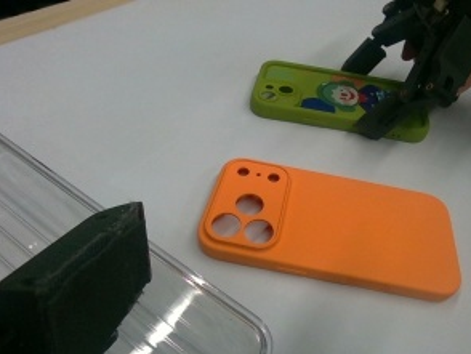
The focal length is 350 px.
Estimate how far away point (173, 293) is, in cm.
18.5
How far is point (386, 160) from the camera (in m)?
0.274
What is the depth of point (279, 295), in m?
0.191
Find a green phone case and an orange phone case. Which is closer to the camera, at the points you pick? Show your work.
Green phone case: pixel (308, 95), depth ≈ 30.1 cm
Orange phone case: pixel (327, 228), depth ≈ 21.0 cm
Compare the depths: 21.0 < 30.1
Closer to the camera: orange phone case
